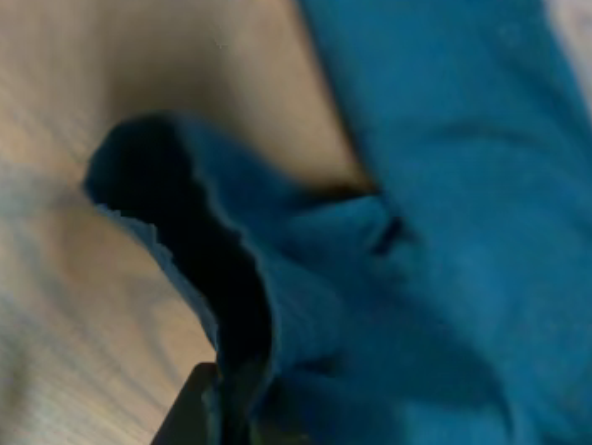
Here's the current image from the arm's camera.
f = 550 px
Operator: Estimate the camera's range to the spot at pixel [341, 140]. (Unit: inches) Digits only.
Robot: 15.7
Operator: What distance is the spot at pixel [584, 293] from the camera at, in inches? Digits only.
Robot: 20.7
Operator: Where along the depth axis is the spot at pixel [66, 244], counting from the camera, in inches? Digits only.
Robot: 11.4
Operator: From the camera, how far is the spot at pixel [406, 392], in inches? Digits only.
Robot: 15.7
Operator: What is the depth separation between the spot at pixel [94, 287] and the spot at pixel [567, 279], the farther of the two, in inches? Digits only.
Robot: 8.7
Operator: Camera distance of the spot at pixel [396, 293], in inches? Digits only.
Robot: 16.4
